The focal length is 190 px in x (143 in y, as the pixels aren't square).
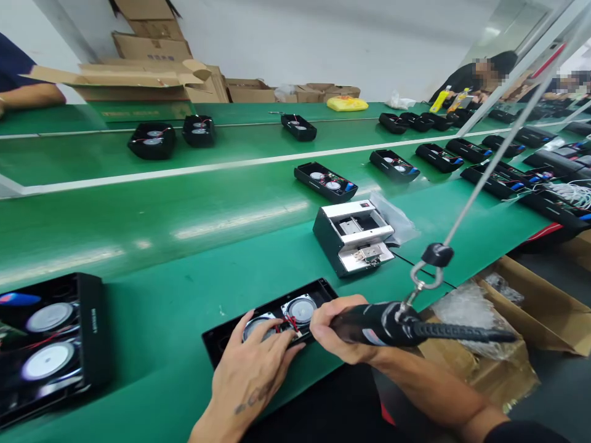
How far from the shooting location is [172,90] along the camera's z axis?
84.9 cm

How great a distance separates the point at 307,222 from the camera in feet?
1.858

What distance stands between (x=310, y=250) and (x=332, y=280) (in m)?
0.114

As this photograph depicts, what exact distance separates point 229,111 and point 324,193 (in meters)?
0.955

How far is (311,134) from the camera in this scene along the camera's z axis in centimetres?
90.4

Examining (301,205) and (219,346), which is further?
(301,205)

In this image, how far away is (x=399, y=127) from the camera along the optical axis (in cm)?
106.1

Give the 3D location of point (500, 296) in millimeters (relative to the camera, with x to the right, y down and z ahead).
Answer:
(926, 453, 742)

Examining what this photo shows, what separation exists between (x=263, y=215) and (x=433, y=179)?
32.86 inches

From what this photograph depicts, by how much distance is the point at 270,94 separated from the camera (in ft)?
7.895

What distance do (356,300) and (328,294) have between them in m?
0.184

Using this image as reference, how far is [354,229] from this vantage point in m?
0.408

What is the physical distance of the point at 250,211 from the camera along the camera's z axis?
2.018 ft

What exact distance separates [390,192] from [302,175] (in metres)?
0.423

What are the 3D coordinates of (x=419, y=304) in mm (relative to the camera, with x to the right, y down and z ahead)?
(289, 257, 411)

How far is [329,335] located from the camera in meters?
0.201

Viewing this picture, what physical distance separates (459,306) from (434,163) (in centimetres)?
86.6

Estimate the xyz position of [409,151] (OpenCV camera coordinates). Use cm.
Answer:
(58.9, -48.6, 92.0)

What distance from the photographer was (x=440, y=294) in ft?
1.389
